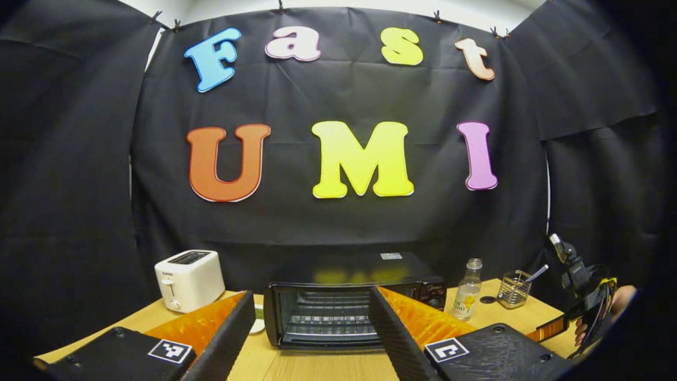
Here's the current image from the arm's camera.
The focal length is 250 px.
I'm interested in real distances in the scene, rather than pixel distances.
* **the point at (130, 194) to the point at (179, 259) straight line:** 39.0 centimeters
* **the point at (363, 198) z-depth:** 73.4 centimeters
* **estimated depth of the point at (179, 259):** 50.3 centimeters
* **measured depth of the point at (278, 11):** 75.3 centimeters
